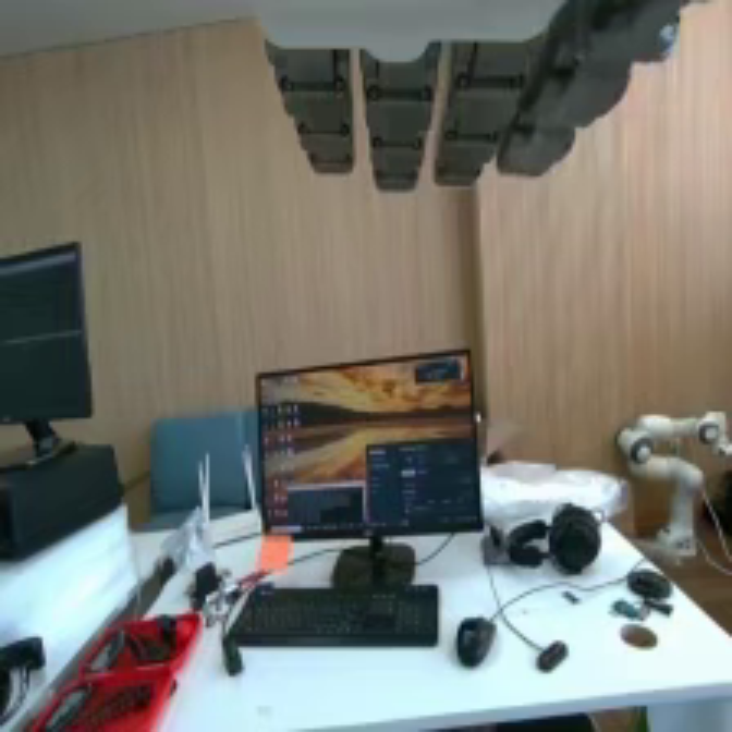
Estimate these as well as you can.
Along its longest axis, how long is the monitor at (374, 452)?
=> Approximately 20.4 inches.
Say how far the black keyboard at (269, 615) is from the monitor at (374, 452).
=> Approximately 14.1 inches.
